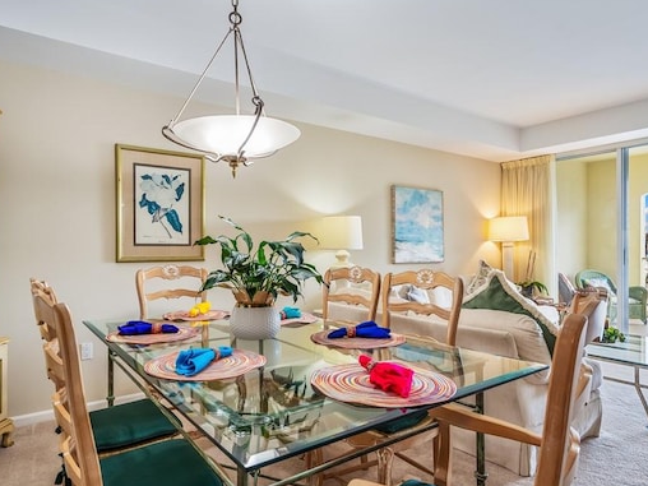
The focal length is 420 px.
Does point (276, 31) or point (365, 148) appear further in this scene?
point (365, 148)

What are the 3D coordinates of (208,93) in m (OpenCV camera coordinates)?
(-0.86, -1.11, 3.05)

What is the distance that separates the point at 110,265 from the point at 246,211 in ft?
3.79

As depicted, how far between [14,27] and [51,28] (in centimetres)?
18

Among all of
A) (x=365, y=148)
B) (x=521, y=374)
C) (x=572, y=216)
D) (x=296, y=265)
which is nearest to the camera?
(x=521, y=374)

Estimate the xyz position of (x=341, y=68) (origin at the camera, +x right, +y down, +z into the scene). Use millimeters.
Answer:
(128, -1379, 3329)

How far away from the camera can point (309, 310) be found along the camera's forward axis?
3795 millimetres

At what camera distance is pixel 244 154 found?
5.93ft

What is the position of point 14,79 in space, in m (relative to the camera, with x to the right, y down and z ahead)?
(-1.93, -1.02, 2.48)

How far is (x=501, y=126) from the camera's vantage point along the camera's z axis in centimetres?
491

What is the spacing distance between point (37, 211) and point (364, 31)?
7.91 feet

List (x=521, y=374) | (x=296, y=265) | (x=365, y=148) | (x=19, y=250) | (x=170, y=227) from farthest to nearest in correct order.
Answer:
(x=365, y=148), (x=170, y=227), (x=19, y=250), (x=296, y=265), (x=521, y=374)

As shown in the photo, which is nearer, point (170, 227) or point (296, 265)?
point (296, 265)

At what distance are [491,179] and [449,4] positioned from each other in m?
3.52

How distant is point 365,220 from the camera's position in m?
4.36

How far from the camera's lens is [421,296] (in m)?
3.37

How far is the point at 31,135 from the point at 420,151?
3781 mm

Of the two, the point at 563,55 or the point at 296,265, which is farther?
the point at 563,55

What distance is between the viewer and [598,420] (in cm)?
250

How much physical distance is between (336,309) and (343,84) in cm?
184

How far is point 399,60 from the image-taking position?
322 centimetres

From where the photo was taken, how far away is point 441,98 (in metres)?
4.08

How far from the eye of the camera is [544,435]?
2.23 feet
